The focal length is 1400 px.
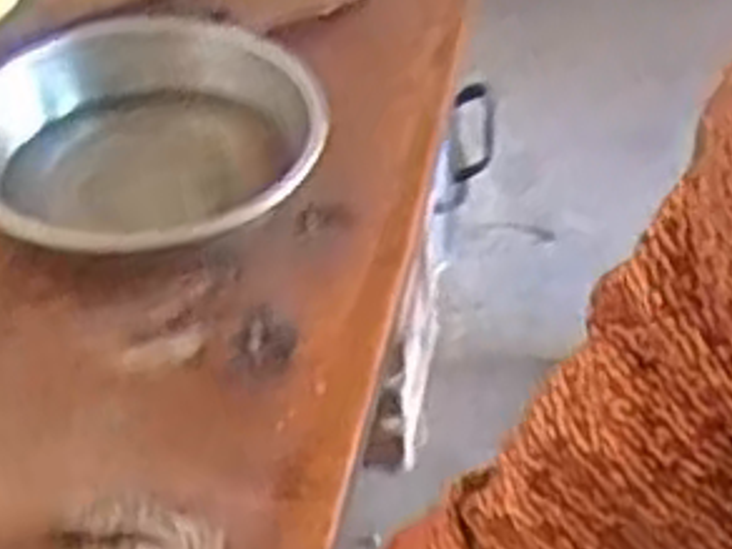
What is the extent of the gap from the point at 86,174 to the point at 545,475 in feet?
1.776

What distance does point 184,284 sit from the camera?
865 mm

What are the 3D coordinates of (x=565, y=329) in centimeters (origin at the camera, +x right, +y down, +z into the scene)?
(23.8, 6.8, 173.5)

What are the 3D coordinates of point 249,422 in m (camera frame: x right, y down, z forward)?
(-0.067, 0.085, 0.794)

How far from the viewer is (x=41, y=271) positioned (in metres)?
0.854

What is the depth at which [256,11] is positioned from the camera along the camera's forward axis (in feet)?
3.574

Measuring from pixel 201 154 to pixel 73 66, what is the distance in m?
0.109

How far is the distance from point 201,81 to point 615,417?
1.881ft

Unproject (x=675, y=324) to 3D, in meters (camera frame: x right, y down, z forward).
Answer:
(0.090, 0.015, 0.425)

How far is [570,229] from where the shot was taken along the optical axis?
1.811m

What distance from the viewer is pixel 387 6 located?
1118 millimetres

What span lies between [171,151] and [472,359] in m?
0.816

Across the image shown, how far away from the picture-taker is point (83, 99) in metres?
0.948

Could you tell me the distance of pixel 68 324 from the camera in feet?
2.745

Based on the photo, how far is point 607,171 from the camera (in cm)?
191.0

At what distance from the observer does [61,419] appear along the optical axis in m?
0.794
